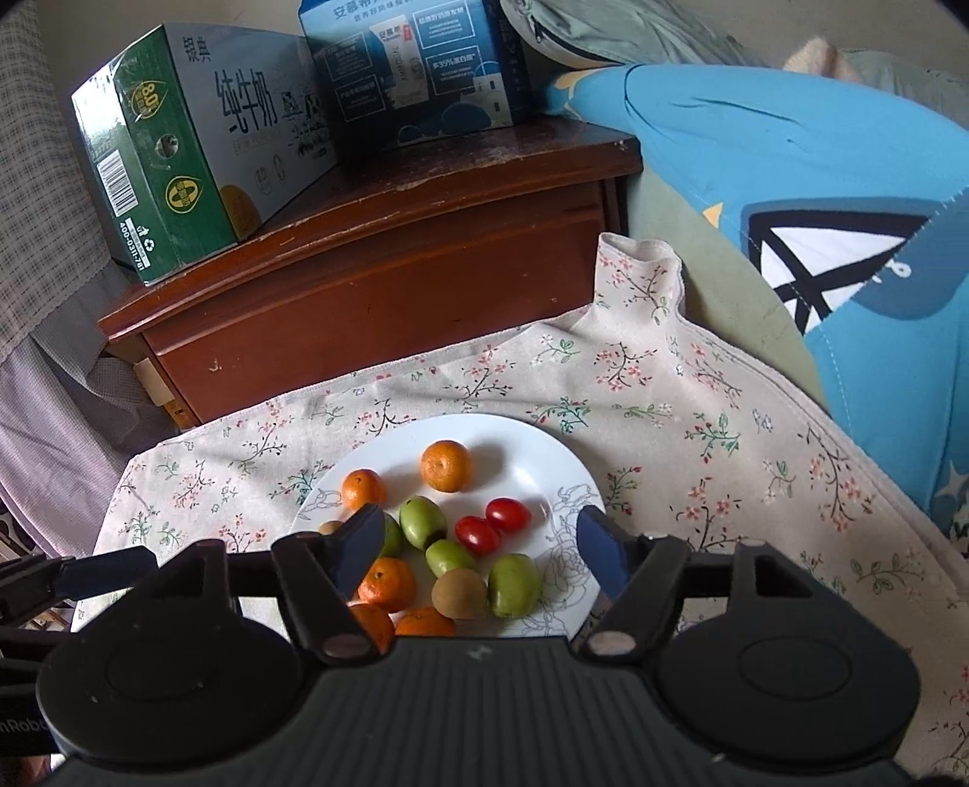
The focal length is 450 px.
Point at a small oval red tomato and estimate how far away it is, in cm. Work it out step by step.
Position in the image: (502, 512)
Opposite edges: (486, 507), (529, 522)
Apparent size = sqrt((529 - 486)**2 + (522 - 507)**2) = 46 px
Real size ~ 2.7 cm
Depth = focal length * real size / apparent size = 450 * 2.7 / 46 = 26.4 cm
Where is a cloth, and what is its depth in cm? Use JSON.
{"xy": [694, 441], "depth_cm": 27.6}
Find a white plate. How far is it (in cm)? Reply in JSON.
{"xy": [522, 463], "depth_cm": 29.1}
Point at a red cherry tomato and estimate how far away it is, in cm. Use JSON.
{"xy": [472, 531], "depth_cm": 24.9}
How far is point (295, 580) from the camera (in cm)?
7.4
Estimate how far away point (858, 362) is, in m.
0.136
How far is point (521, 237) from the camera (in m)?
0.339
